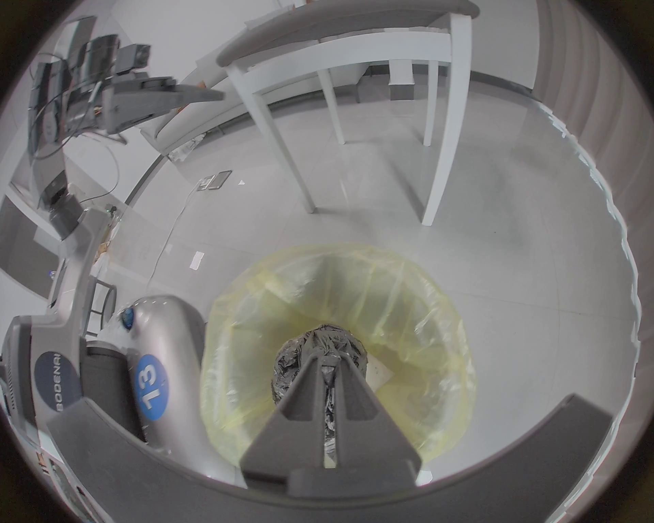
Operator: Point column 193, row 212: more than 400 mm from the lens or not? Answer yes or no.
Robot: yes
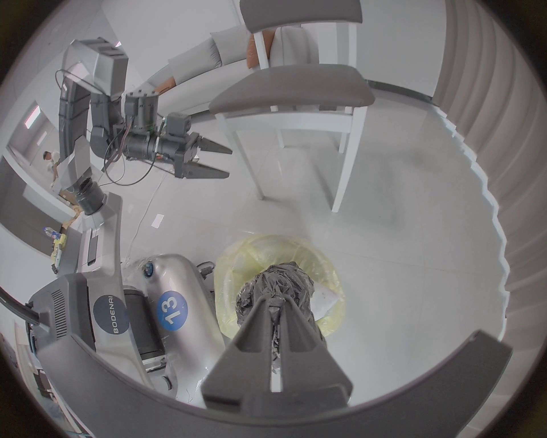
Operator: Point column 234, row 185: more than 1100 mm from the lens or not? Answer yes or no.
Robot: no
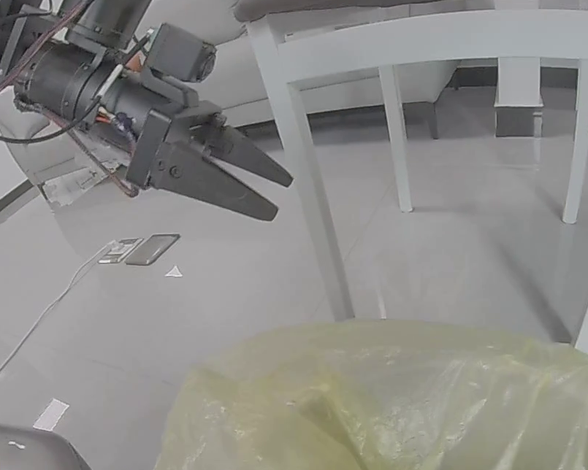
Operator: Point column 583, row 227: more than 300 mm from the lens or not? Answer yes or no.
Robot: yes
